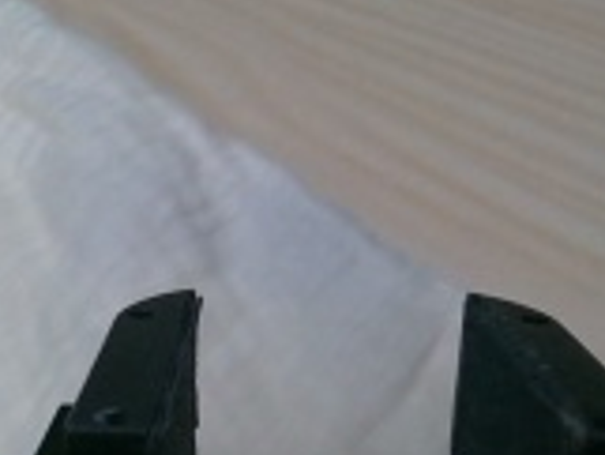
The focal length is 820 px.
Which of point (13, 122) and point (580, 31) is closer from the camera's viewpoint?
point (13, 122)

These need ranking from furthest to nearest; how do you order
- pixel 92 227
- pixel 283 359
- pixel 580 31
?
1. pixel 580 31
2. pixel 92 227
3. pixel 283 359

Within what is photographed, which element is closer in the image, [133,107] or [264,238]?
[264,238]

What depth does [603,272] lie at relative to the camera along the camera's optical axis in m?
0.175

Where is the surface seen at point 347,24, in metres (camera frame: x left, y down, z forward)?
(-0.012, -0.055, 0.229)

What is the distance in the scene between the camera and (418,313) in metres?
0.168

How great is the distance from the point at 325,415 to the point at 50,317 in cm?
6.1

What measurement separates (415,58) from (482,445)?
0.146 metres

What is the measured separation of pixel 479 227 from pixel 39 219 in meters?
0.099

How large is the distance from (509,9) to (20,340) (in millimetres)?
156

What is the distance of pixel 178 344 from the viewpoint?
0.086 meters

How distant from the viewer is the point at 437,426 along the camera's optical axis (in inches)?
5.97

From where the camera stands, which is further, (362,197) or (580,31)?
(580,31)

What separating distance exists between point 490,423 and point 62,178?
0.134 m

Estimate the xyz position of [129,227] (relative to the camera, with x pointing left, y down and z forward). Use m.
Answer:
(0.039, 0.000, 0.183)

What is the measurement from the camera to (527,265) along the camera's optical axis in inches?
6.94

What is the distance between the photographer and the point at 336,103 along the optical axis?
0.208m

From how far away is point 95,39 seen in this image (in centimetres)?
22.6

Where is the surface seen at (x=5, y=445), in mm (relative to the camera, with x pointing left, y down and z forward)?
(56, 41, 148)

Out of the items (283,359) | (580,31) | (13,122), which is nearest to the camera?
(283,359)

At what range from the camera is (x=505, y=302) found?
9.9cm

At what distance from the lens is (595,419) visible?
71 millimetres

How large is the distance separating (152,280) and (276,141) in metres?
0.049
